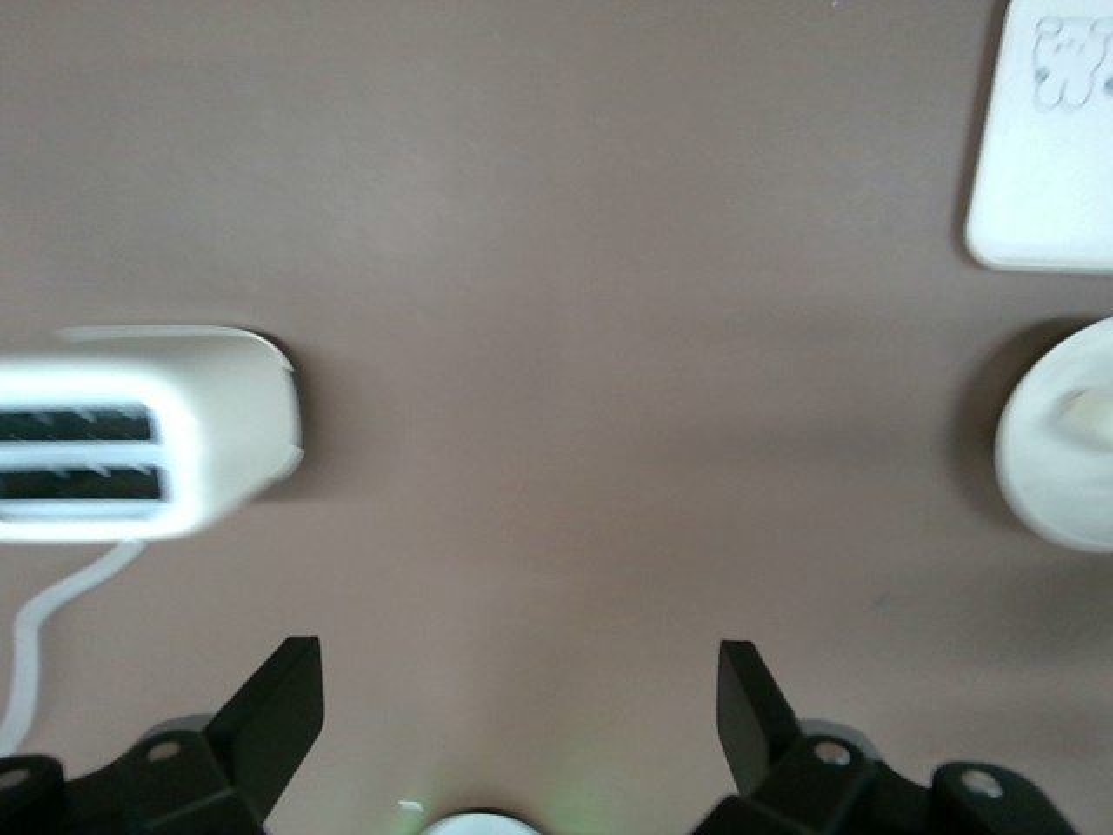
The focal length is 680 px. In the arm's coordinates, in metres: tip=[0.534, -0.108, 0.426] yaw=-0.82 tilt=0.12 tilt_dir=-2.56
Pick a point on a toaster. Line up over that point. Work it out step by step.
Toaster: pixel (131, 451)
Spot straight below the gripper: (560, 391)
Error right in the picture ≈ -0.288 m
Error up in the picture ≈ -0.013 m
Picture right, in the arm's axes = (cos(yaw), sin(yaw)) = (cos(-0.82), sin(-0.82)) = (0.682, -0.731)
Picture up, in the arm's axes = (-sin(yaw), cos(yaw)) = (0.731, 0.682)
Move = error right · picture right + error up · picture up = -0.288 · (0.682, -0.731) + (-0.013) · (0.731, 0.682) = (-0.206, 0.202) m
New position = tip + move = (0.534, -0.108) + (-0.206, 0.202) = (0.328, 0.094) m
Length of the move = √((-0.206)² + 0.202²) = 0.289 m
Lined up to begin with (within 0.02 m)? 0.289 ≥ 0.02, so no
